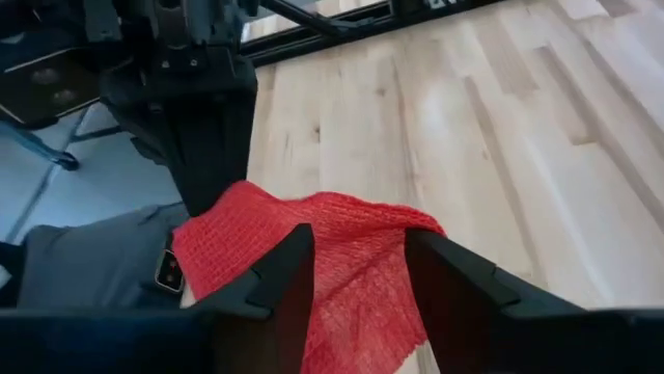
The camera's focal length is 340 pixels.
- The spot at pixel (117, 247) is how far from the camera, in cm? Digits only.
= 57.5
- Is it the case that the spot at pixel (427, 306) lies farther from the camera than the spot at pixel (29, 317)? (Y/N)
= Y
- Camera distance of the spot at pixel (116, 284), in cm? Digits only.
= 54.0
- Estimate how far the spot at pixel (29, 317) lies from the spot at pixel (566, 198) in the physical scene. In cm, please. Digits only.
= 42.2
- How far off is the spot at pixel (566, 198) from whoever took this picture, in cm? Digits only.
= 34.9
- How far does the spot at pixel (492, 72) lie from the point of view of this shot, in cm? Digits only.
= 47.5
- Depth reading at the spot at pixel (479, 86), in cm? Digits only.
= 46.6
